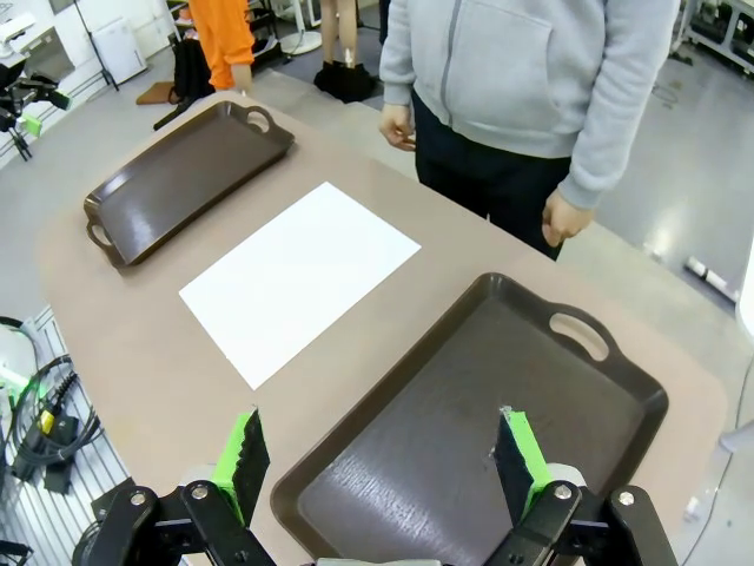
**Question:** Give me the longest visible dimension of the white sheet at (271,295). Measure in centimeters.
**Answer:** ~29.4 centimeters.

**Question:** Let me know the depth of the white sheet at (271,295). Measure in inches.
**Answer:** ~22.5 inches.

